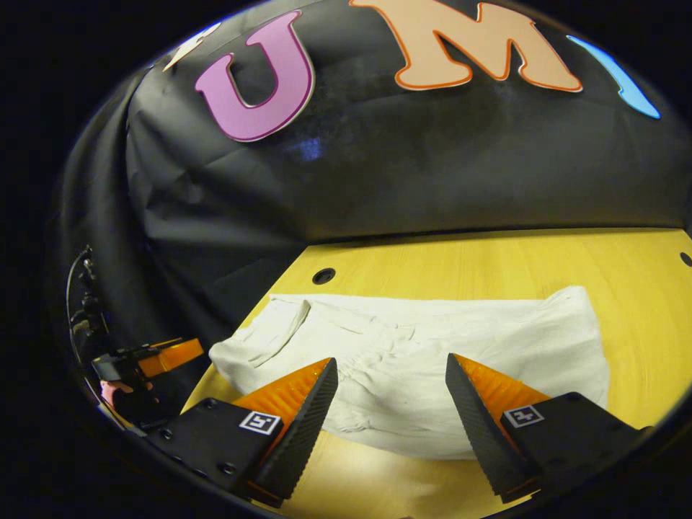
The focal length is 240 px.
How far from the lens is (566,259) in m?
0.269

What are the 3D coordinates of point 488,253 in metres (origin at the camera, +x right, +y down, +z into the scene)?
(0.255, -0.014, 0.366)

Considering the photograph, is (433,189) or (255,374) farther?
(433,189)

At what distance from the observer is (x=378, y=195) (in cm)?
41.0

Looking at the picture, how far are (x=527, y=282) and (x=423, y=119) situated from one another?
32.9 centimetres

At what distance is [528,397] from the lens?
6.4 centimetres

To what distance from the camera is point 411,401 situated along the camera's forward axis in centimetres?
20.3

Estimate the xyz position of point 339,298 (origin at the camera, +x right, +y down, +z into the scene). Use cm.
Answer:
(-1.2, 7.6, 40.2)

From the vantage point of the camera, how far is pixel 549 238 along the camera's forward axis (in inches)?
12.90

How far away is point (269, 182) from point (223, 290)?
0.401m

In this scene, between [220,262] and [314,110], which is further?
[220,262]

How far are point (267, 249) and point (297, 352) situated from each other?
0.351m

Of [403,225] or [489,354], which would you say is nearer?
[489,354]

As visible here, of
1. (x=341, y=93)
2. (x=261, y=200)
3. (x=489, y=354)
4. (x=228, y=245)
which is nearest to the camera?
(x=489, y=354)

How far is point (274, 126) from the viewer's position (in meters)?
0.340

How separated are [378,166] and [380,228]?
0.148 metres

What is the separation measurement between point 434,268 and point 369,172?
223 mm

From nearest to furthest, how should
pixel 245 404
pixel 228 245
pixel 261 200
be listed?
1. pixel 245 404
2. pixel 261 200
3. pixel 228 245

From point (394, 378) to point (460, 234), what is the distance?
35.2cm

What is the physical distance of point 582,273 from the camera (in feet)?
0.753

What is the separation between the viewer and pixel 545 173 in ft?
0.832

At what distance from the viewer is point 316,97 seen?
0.956 feet

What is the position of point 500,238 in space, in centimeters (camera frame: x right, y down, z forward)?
(30.0, -4.9, 38.5)
